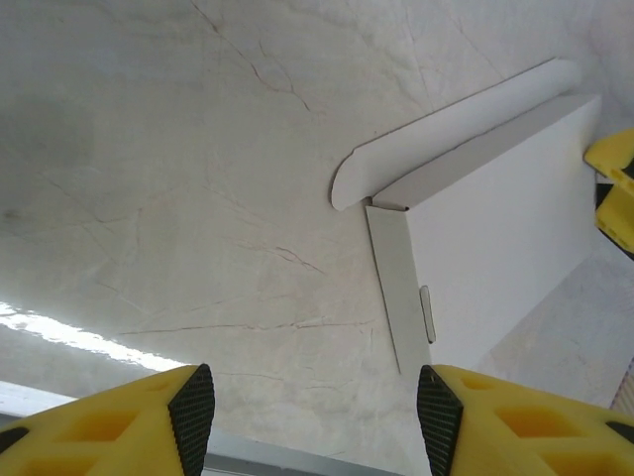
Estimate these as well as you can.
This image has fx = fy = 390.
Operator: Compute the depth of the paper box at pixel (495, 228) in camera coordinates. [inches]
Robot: ~9.2 inches
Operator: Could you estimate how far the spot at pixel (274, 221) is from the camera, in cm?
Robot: ~18.2 centimetres
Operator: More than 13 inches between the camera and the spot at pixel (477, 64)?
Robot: no
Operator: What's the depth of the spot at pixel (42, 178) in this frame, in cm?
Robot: ~13.0 centimetres
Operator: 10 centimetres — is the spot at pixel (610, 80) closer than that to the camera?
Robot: no
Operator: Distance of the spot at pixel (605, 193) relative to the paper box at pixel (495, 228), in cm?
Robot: ~15.5 centimetres
